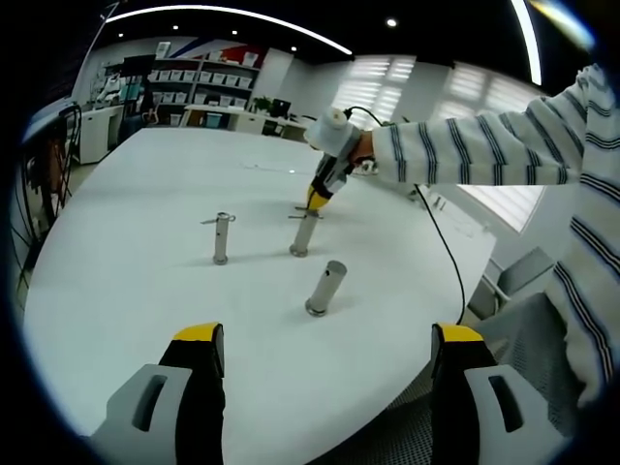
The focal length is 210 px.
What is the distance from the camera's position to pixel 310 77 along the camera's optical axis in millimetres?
4239

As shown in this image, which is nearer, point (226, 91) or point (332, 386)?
point (332, 386)

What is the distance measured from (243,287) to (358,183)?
66.3 cm

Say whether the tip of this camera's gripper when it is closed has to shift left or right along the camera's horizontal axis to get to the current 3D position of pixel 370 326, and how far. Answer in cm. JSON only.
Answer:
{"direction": "right", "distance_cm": 5.2}

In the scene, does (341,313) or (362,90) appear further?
(362,90)

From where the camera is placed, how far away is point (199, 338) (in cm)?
7.7

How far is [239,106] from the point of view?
12.544 ft

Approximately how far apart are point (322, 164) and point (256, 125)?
2.620 metres

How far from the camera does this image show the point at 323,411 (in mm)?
125

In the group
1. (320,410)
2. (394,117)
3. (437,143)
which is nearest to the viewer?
(320,410)

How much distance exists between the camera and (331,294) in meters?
0.201

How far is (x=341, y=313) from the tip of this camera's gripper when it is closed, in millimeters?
117

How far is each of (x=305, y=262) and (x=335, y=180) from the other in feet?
0.513

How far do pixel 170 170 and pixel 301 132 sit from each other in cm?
315.2

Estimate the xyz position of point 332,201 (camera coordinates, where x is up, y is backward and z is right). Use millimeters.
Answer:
(87, -504, 22)

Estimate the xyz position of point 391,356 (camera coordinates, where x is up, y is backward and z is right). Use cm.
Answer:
(-13.4, -19.4, 7.6)

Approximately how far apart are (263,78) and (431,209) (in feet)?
16.497

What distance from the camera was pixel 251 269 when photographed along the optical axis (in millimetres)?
233

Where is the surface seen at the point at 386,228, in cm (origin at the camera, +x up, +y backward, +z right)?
(2.2, -49.0, 15.3)

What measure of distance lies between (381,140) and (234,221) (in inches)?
10.41

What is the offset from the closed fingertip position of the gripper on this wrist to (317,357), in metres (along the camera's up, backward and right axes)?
(-0.056, -0.054, -0.010)

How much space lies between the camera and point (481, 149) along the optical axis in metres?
0.220

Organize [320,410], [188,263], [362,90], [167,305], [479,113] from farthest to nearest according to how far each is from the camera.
[362,90] → [479,113] → [188,263] → [167,305] → [320,410]

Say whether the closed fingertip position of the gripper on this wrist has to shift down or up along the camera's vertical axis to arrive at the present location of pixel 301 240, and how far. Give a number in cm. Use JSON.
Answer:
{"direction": "up", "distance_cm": 5.4}

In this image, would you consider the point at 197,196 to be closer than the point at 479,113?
Yes

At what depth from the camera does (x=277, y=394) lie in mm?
127

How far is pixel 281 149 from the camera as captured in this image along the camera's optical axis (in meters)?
0.828
